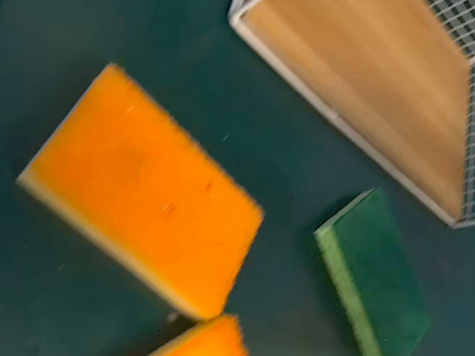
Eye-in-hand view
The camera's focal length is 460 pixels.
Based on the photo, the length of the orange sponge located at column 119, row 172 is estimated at 11 cm.
